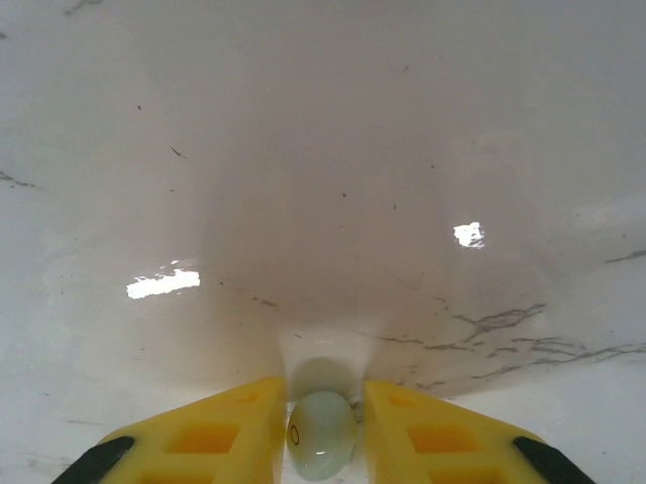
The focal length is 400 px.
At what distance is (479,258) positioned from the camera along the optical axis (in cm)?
7.4

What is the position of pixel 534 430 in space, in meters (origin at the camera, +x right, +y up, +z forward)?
(0.053, -0.048, 0.099)

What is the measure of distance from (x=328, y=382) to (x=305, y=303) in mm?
24

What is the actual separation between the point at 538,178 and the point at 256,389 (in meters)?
0.07

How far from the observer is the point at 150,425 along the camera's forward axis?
67mm

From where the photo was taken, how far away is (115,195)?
0.227 feet

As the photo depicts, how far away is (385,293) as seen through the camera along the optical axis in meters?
0.08

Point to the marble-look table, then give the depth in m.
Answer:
(323, 151), 0.065 m

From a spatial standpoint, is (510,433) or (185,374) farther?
(185,374)

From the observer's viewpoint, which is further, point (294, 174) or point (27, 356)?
point (27, 356)

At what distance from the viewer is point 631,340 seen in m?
0.08

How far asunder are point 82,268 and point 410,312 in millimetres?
66

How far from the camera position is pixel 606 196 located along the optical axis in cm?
6.7

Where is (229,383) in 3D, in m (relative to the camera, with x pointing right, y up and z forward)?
(-0.023, -0.034, 0.093)

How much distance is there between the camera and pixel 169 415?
7.0 cm

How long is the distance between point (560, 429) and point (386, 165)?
0.09m

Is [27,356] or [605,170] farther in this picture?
[27,356]

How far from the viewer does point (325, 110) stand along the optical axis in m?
0.06
